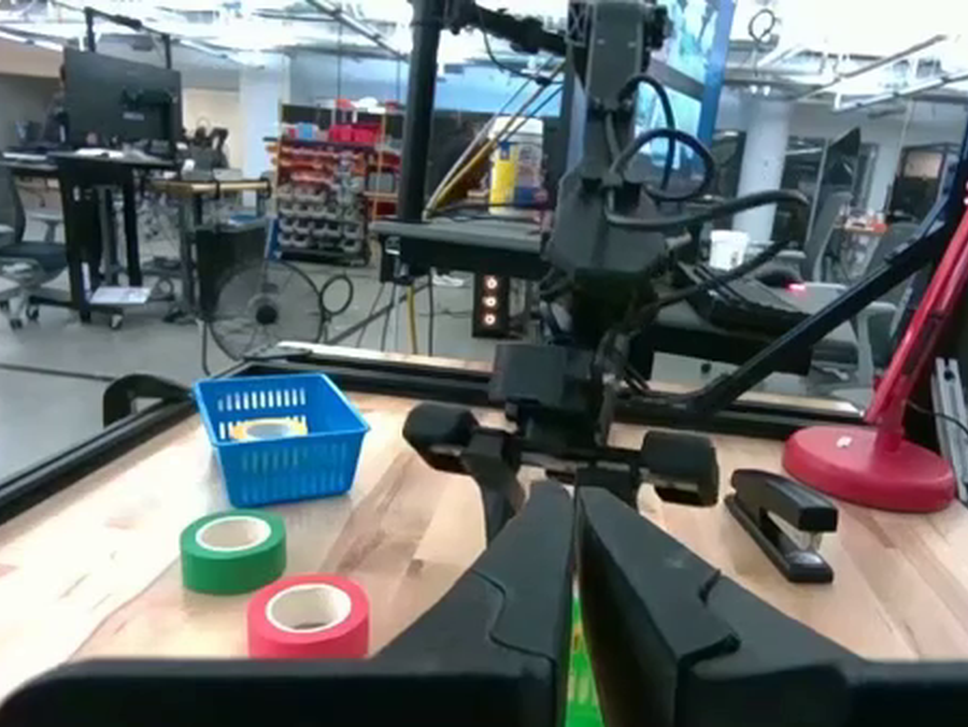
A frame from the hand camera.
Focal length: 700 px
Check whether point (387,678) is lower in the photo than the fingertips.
yes

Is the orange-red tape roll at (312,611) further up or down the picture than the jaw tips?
down

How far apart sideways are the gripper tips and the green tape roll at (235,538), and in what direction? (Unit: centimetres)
left: 18.4cm

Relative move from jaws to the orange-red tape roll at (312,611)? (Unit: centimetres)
left: 11.8cm, down: 18.3cm and forward: 21.5cm

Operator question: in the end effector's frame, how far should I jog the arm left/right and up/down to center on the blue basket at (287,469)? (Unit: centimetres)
left: 17.1cm and down: 16.5cm

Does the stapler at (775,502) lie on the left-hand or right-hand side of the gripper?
right

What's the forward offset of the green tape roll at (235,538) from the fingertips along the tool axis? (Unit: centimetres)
28.0cm

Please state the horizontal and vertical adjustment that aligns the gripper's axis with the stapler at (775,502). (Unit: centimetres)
right: 17.2cm and down: 18.1cm

